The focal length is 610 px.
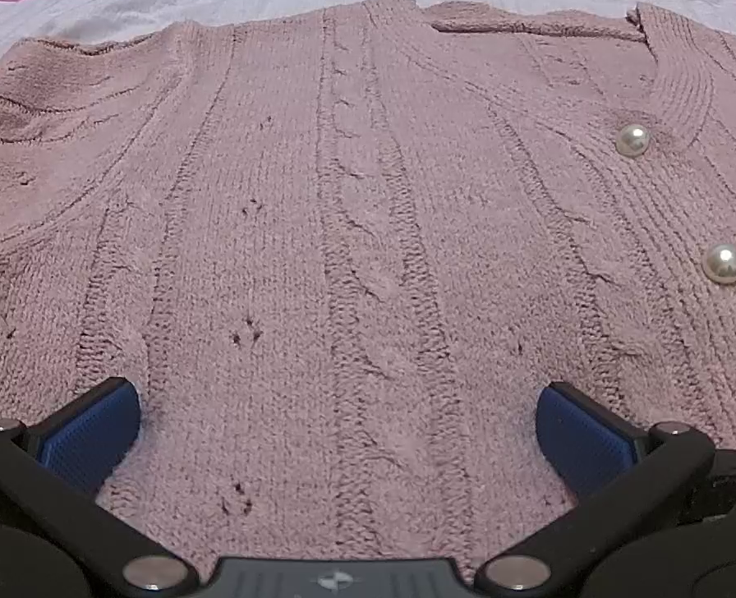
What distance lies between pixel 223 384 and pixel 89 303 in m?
0.05

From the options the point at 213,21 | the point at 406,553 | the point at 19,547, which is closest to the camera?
the point at 19,547

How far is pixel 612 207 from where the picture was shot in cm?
18.4

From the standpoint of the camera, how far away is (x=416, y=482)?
118 mm

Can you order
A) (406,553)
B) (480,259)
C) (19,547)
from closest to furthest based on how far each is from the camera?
(19,547), (406,553), (480,259)

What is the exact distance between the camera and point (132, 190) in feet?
0.64

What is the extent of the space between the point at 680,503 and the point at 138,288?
0.14 metres

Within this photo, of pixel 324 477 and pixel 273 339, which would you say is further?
pixel 273 339

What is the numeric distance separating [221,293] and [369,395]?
0.05m

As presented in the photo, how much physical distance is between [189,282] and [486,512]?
0.10 m

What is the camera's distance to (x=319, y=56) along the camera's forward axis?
266 mm

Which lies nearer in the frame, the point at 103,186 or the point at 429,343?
the point at 429,343

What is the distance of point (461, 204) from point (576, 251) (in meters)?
0.04

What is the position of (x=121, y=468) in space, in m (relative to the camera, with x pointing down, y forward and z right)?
(0.038, 0.123, -0.053)

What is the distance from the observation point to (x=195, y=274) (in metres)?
0.16

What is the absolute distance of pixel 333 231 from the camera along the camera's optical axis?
173mm

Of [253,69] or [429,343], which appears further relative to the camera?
[253,69]

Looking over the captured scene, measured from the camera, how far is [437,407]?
0.13 meters

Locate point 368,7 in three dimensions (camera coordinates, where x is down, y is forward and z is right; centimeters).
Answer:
(-15.7, 30.6, 0.1)

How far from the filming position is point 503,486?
0.12 metres

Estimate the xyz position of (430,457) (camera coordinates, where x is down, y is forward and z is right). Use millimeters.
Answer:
(33, 122, 13)

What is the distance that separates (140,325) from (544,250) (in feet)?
0.37

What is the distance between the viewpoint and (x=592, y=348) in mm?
143
